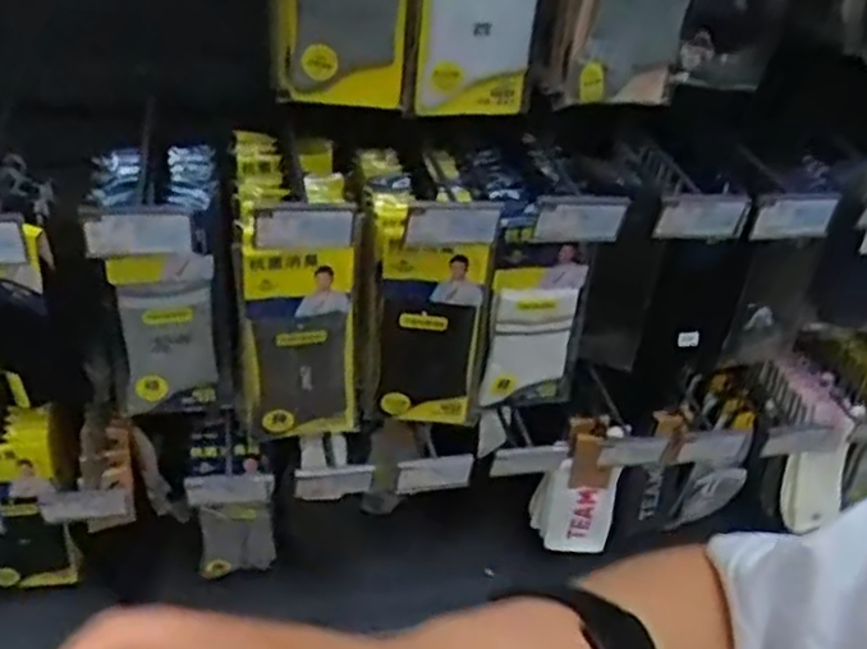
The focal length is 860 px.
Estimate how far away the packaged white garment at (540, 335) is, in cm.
91.4
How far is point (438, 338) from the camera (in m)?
0.842
